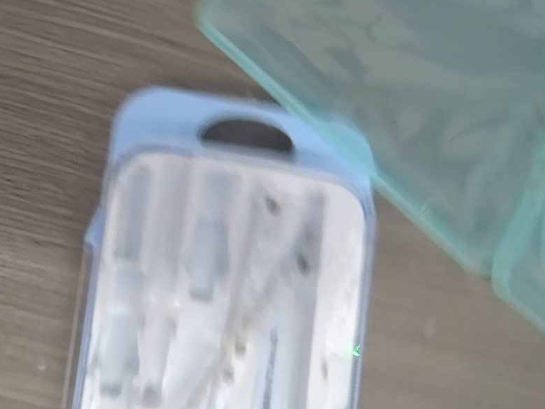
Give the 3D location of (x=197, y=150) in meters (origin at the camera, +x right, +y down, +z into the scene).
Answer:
(-0.028, -0.018, 0.169)

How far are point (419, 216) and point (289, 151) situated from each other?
67 mm

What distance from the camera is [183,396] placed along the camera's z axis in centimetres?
16.0

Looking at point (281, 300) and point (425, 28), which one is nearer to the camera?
point (281, 300)

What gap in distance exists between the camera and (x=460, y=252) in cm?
21.8

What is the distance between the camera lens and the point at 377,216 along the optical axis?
208mm

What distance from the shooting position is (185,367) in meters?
0.16

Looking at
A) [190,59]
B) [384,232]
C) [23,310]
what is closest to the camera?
[23,310]

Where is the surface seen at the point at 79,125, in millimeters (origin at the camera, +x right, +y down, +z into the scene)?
(-76, -29, 174)

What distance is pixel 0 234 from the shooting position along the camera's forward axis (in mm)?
161

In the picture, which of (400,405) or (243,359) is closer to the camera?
(243,359)

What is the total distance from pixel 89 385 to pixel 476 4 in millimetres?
216

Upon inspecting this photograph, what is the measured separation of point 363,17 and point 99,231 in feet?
0.45

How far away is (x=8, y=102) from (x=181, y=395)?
123 millimetres

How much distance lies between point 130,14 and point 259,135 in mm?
71

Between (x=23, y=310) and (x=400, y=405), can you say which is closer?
(x=23, y=310)

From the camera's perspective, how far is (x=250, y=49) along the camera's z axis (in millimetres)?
196

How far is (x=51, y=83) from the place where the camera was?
0.563 feet

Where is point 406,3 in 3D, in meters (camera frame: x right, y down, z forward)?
(0.053, -0.079, 0.218)

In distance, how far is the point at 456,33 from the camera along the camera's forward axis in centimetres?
22.4

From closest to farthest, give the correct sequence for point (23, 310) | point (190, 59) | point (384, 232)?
point (23, 310) → point (190, 59) → point (384, 232)

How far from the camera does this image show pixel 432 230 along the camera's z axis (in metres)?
0.21

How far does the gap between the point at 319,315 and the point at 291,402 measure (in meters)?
0.03
